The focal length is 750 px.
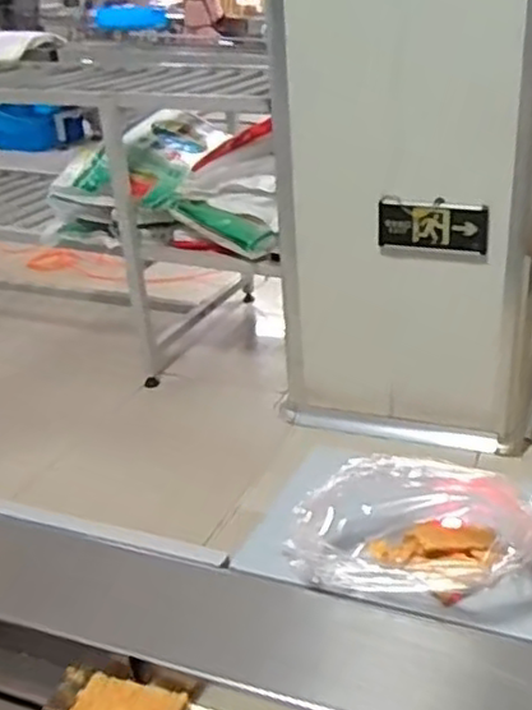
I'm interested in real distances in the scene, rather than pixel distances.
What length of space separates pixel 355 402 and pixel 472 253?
67.2cm

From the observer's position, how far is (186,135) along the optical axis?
2818mm

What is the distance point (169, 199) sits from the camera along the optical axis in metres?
2.480

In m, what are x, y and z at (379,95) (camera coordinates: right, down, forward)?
(0.312, -0.699, 1.976)

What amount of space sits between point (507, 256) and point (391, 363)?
1.772 ft

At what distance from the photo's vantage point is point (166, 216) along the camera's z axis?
2.573 metres

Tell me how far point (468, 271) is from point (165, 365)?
1.309 metres

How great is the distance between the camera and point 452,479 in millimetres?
777

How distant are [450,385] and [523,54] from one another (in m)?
0.986

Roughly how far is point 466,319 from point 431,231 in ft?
0.970

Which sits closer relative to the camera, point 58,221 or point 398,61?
point 398,61

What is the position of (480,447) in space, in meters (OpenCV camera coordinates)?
(0.669, 0.283, 2.263)

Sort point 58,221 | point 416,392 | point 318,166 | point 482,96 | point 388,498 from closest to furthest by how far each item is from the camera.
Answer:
point 388,498 < point 482,96 < point 318,166 < point 416,392 < point 58,221

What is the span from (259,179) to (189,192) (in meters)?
0.243

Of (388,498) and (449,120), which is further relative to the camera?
(449,120)

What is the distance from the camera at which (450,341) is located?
86.91 inches

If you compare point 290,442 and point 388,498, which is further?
point 290,442

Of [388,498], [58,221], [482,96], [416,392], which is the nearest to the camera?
[388,498]

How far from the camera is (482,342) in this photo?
2.152m

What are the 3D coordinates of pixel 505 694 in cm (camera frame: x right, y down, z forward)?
(33.8, 47.1, 102.9)

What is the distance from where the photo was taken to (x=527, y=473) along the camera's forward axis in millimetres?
2113

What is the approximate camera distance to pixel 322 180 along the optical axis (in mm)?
2126

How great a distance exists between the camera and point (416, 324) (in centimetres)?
225.2
